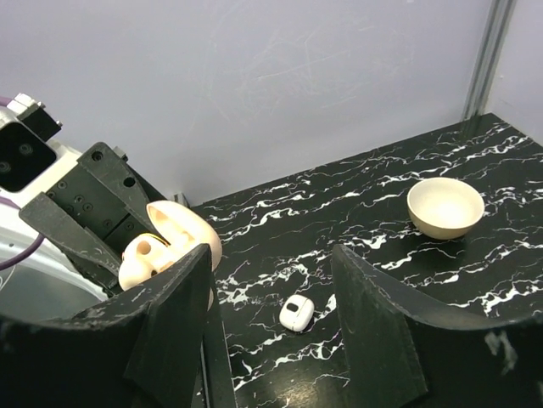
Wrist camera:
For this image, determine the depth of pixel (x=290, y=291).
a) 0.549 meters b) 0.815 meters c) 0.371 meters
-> a)
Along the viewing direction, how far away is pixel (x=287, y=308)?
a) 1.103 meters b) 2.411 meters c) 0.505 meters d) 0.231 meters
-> c)
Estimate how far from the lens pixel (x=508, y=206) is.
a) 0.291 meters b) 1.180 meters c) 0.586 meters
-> c)
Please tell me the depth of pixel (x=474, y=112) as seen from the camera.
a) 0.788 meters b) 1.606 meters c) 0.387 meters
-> a)
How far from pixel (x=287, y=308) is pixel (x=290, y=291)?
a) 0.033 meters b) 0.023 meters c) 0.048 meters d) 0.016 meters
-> c)
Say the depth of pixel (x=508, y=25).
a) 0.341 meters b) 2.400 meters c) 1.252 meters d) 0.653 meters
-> d)
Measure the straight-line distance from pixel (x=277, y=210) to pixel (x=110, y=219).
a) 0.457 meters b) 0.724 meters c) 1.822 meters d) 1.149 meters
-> a)
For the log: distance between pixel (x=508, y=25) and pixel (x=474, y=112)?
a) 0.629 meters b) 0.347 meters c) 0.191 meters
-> c)
